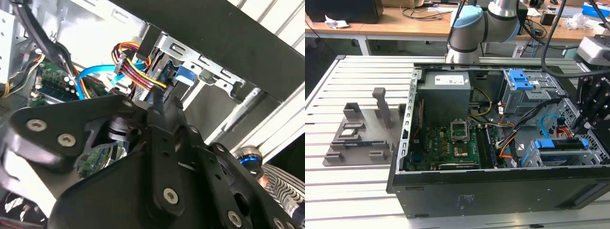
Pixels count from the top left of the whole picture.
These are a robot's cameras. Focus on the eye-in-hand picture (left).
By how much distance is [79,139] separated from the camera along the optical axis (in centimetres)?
7.3

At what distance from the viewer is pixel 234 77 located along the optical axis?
0.507 feet

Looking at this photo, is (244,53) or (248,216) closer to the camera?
(248,216)

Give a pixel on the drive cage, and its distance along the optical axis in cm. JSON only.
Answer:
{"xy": [190, 59], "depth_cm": 14.6}

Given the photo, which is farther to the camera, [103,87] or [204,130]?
[103,87]

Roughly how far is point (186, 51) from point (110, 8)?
0.200 ft

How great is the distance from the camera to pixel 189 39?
0.432 ft

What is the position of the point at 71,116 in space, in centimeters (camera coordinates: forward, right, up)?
(8.1, -3.5, -0.1)

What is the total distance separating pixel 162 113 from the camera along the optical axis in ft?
0.417

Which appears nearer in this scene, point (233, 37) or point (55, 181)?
point (55, 181)

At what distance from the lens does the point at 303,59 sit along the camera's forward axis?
0.462 ft

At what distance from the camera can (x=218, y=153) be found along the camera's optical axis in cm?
11.2

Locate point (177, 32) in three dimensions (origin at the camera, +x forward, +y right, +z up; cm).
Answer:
(12.9, 1.8, 5.6)

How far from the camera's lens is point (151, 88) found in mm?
156

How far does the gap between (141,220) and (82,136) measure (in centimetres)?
3.8

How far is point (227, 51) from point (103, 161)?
0.293 m

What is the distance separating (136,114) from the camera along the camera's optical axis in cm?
11.3

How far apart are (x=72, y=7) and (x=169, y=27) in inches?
8.48
